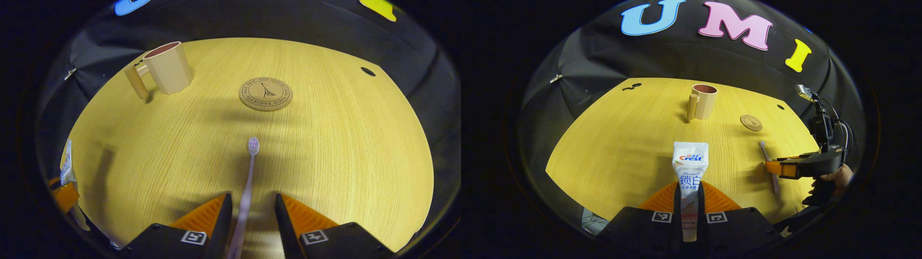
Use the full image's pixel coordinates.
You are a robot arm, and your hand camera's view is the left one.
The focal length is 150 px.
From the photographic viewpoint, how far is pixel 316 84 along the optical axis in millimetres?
248

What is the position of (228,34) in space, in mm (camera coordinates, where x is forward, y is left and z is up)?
(445, 21, 411)

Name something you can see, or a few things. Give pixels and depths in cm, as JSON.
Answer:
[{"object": "slim lilac plastic toothbrush", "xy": [247, 181], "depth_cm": 15.9}]

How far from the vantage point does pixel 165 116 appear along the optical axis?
0.24 metres

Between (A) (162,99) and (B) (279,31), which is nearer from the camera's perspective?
(A) (162,99)

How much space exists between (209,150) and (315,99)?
203 mm

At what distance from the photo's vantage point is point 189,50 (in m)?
0.42

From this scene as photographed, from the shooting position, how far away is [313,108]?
0.21 m

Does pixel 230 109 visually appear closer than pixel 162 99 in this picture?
Yes

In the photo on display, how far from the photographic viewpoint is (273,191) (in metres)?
0.15

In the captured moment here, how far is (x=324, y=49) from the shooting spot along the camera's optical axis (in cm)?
35.3

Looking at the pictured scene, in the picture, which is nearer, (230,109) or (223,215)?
(223,215)

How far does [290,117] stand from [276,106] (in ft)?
0.10

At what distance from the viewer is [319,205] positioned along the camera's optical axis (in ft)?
0.41

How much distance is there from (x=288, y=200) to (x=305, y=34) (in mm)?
538

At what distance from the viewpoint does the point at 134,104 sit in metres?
0.29

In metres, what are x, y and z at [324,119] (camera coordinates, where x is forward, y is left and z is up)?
(0.197, -0.149, 0.021)

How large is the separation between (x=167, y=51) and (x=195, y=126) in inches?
6.45
